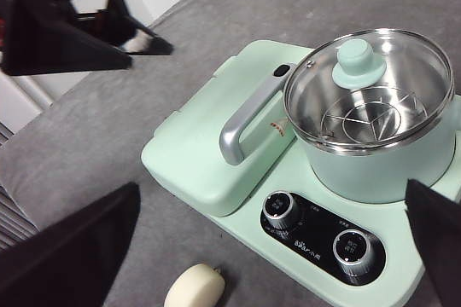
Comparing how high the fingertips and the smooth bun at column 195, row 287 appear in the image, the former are higher.
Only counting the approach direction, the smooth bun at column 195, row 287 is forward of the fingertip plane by 19.2 cm.
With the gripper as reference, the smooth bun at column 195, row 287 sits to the left.
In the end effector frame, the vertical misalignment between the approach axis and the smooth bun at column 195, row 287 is 24.6 cm down.
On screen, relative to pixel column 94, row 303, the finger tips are higher.
